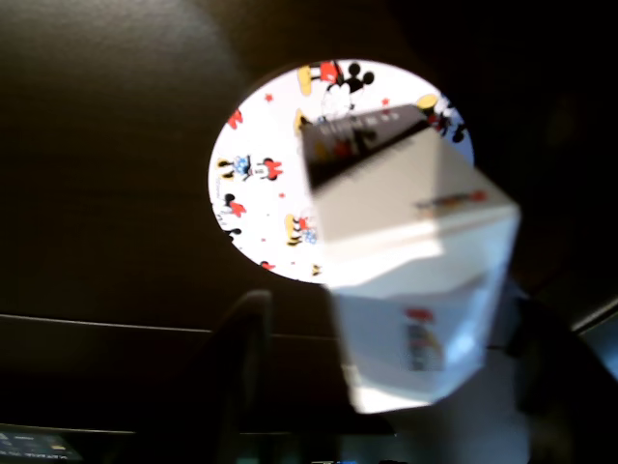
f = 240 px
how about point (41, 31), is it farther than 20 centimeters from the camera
No.
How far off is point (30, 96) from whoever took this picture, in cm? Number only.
11.5
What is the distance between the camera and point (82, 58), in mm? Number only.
110
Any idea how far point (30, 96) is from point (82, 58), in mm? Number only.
36
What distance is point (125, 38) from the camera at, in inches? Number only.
4.2
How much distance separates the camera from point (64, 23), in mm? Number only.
103
